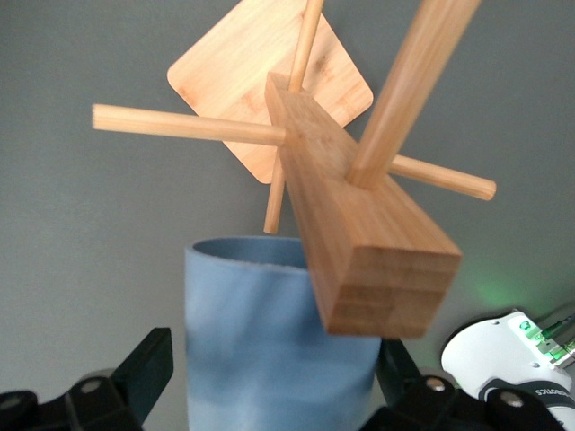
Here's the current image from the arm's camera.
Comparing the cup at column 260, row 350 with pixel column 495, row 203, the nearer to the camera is the cup at column 260, row 350.
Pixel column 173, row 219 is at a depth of 17 inches.
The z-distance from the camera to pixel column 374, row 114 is 4 inches.
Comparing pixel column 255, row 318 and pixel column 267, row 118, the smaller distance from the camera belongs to pixel column 255, row 318.
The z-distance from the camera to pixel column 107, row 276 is 18 inches.
